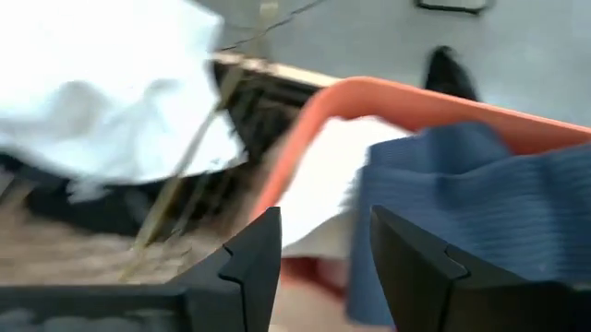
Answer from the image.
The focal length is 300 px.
Give me the depth of the spot at 398,129.
Answer: approx. 0.207m
Give me the depth of the spot at 142,225.
Answer: approx. 0.235m
Give me the depth of the spot at 452,100.
Answer: approx. 0.174m
Give me the depth of the spot at 486,236.
Answer: approx. 0.147m
Give me the depth of the spot at 458,183.
Answer: approx. 0.160m
Give me the depth of the spot at 436,309.
Answer: approx. 0.064m
I'd like the distance from the camera to the spot at 189,274.
Answer: approx. 0.061m
